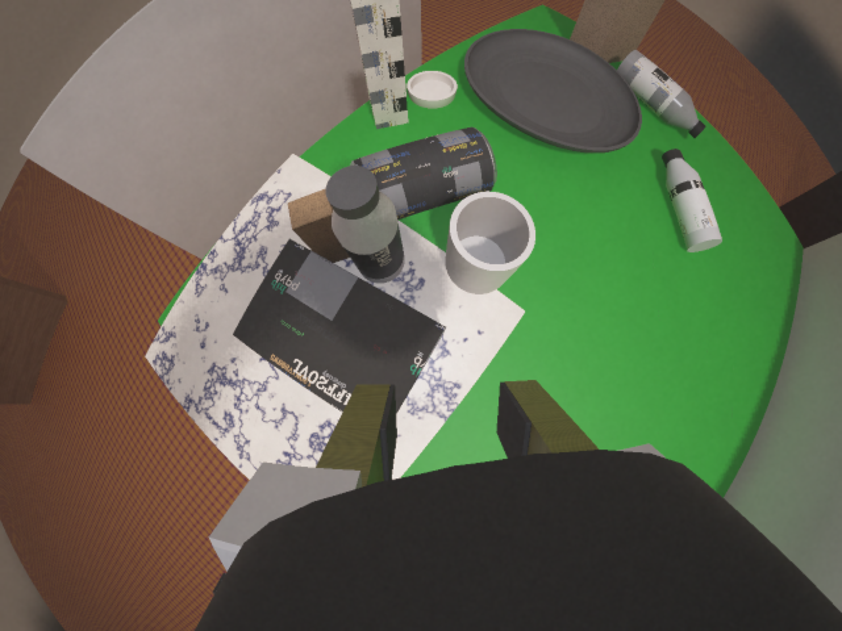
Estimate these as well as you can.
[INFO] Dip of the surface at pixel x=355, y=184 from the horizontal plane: 0°
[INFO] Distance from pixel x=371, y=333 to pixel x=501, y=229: 0.14 m
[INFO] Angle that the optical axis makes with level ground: 81°
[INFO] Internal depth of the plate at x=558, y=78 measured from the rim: 0.03 m
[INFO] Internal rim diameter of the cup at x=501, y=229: 0.05 m
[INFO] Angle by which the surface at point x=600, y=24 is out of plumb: 0°
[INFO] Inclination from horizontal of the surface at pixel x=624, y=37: 90°
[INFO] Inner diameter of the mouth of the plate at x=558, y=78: 0.23 m
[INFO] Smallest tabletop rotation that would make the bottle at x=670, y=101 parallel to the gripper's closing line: 49°
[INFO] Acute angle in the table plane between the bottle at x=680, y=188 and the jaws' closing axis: 85°
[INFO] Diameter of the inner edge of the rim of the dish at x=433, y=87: 0.05 m
